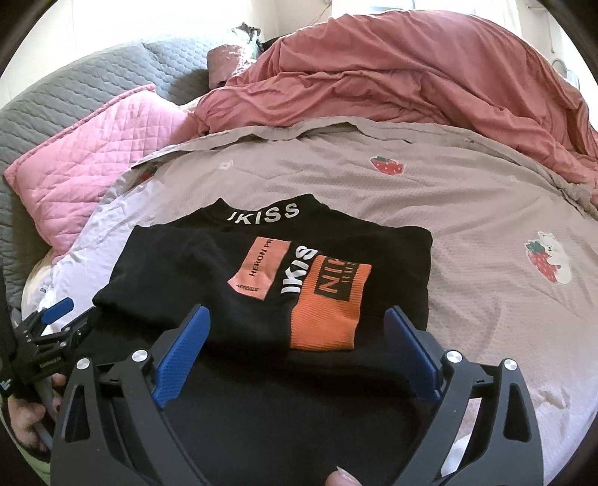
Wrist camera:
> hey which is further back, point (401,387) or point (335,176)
point (335,176)
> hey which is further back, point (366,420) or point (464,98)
point (464,98)
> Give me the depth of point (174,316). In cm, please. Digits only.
17.2
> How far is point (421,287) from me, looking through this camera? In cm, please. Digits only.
16.7
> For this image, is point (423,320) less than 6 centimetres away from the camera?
no
